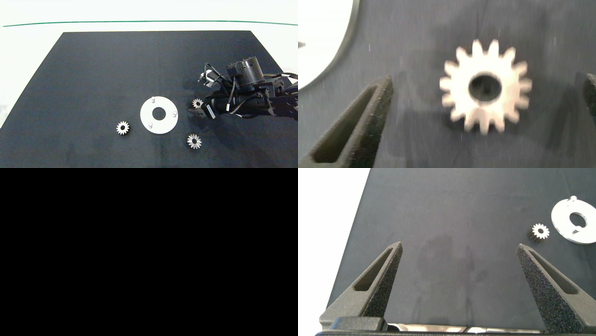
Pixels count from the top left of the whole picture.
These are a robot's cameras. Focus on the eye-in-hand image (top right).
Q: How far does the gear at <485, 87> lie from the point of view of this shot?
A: 144 mm
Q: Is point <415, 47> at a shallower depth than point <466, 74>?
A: No
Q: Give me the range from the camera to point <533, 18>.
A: 134 mm
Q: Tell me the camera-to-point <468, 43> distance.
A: 142 mm
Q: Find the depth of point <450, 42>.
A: 143 mm
